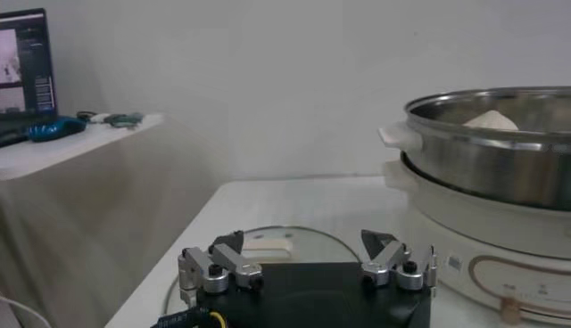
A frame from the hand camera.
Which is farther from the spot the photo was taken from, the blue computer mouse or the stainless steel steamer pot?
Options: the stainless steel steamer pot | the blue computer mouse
the blue computer mouse
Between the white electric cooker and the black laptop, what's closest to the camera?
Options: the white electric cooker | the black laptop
the white electric cooker
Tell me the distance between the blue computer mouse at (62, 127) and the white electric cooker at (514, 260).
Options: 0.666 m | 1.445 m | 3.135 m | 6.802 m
0.666 m
